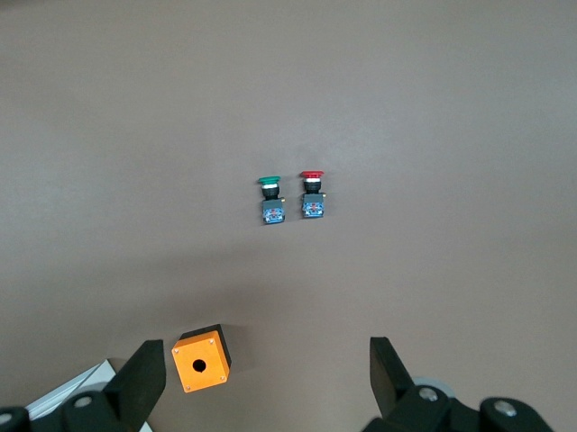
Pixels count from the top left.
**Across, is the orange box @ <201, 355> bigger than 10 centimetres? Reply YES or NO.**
NO.

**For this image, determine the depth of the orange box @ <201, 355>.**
56.2 centimetres.

